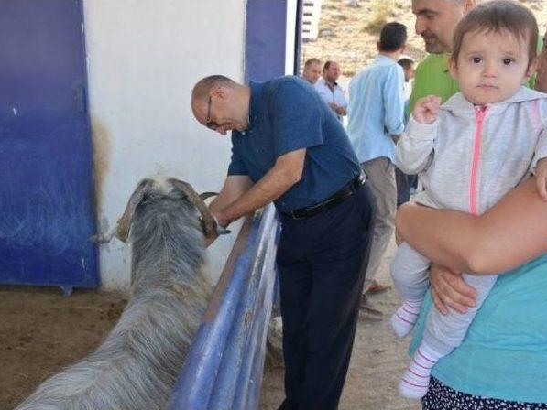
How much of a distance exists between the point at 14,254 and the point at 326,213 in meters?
3.29

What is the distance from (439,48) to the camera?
2754 millimetres

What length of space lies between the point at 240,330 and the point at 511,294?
0.89 m

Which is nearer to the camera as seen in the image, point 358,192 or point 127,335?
point 127,335

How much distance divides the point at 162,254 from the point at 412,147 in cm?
145

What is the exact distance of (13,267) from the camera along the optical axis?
5.03 meters

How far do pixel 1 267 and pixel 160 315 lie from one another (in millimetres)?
3331

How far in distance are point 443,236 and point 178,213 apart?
1.68 m

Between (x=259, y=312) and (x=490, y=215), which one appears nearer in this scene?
(x=490, y=215)

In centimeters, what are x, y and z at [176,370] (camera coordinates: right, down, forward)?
(-38, 64, 222)

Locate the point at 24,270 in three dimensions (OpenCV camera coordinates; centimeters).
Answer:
(-219, 58, 504)

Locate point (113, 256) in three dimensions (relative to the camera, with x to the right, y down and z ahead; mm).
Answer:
(-1418, 458, 5057)

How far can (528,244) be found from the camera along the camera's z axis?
4.51ft

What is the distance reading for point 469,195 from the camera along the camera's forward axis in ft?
5.12

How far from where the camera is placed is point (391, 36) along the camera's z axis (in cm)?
518

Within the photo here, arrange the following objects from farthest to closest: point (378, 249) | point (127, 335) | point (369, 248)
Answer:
point (378, 249) > point (369, 248) > point (127, 335)

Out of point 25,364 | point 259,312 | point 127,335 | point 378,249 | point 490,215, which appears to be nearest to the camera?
point 490,215

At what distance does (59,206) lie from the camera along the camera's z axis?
4884 mm

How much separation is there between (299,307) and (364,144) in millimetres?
2198

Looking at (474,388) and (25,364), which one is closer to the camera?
(474,388)

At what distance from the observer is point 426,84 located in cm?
250

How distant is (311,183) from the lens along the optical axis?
2.91 meters

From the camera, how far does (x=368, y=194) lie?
10.2 ft
